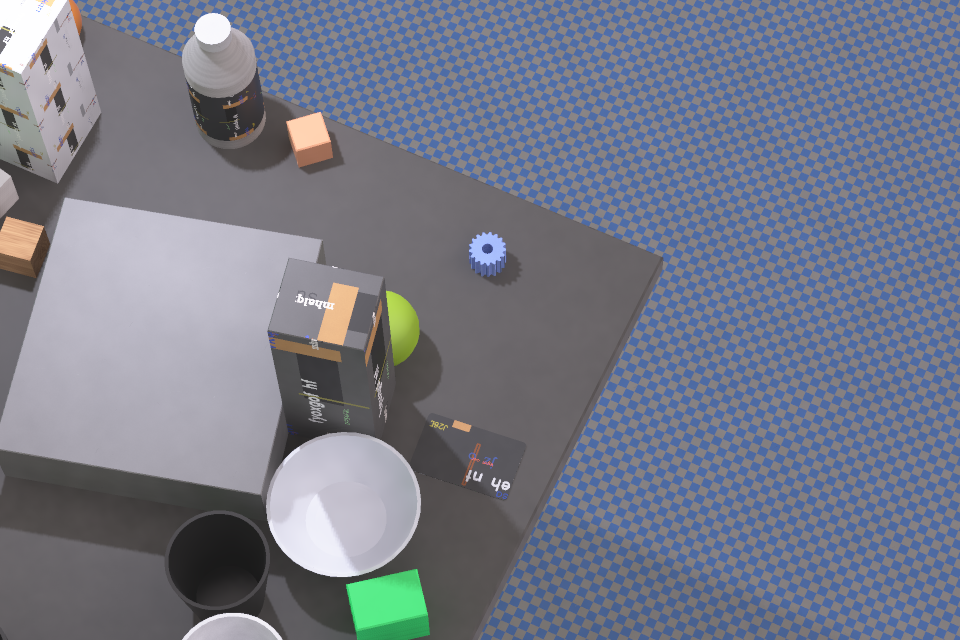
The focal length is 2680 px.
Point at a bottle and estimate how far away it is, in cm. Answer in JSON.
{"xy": [223, 83], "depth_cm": 224.3}
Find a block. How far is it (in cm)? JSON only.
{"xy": [22, 247], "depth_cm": 226.5}
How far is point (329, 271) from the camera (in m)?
2.06
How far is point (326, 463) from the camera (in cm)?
219.7
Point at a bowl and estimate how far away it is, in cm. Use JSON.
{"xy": [343, 504], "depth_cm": 219.5}
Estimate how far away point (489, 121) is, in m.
3.23
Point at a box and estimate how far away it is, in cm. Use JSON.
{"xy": [153, 360], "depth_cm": 219.1}
